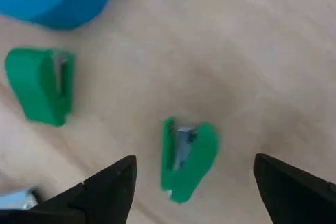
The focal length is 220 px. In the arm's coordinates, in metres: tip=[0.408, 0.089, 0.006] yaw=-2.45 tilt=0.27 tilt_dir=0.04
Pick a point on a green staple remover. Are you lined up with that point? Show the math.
Green staple remover: at (189, 159)
Where the gripper would land: (194, 163)
Offset right in the picture ≈ -0.002 m
Offset up in the picture ≈ 0.002 m
Picture right, in the arm's axes = (cos(yaw), sin(yaw)) = (cos(-2.45), sin(-2.45)) = (-0.770, -0.638)
Picture up, in the arm's axes = (-sin(yaw), cos(yaw)) = (0.638, -0.770)
Move = offset right × picture right + offset up × picture up = -0.002 × (-0.770, -0.638) + 0.002 × (0.638, -0.770) = (0.003, 0.000) m
New position = tip + move = (0.408, 0.089) + (0.003, 0.000) = (0.411, 0.089) m
Distance to move = √(0.003² + 0.000²) = 0.003 m
Lined up (within 0.02 m)? 0.003 < 0.02, so yes
